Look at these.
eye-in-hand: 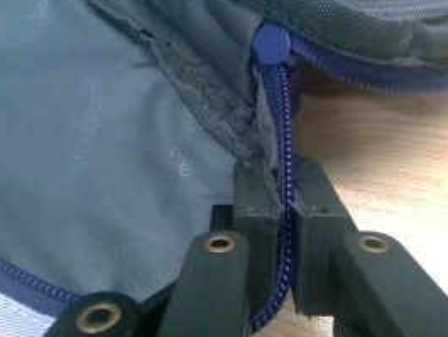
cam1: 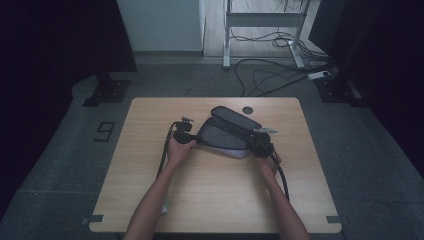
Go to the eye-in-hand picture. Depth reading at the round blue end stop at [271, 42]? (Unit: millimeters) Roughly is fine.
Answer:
89
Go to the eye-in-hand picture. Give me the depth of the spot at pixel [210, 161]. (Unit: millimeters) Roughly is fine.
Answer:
107
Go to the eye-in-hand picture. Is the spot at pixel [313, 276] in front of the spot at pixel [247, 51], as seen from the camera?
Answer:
yes
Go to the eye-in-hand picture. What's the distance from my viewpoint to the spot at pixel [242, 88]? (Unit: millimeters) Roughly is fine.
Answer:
111
